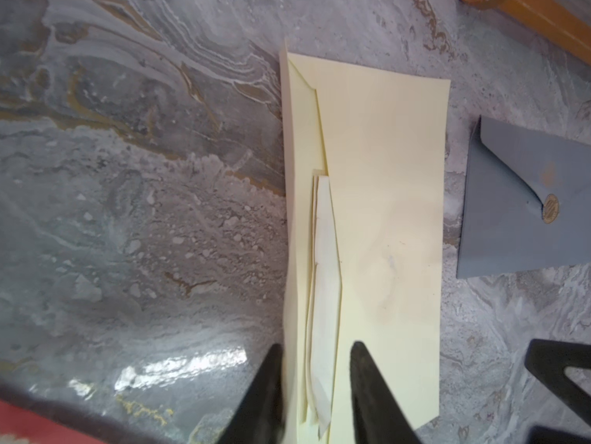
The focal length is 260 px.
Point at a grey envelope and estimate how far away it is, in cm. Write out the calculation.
Location: (525, 165)
Endpoints: (521, 270), (542, 133)
Size in the image = √((542 - 521)² + (270 - 133)²) = 139 px
Physical size ≈ 11.1 cm
Distance = focal length · physical size / size in the image = 260 · 11.1 / 139 = 20.8 cm
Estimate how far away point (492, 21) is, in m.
0.18
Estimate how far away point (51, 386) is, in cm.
9.7
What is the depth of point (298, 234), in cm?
13.4
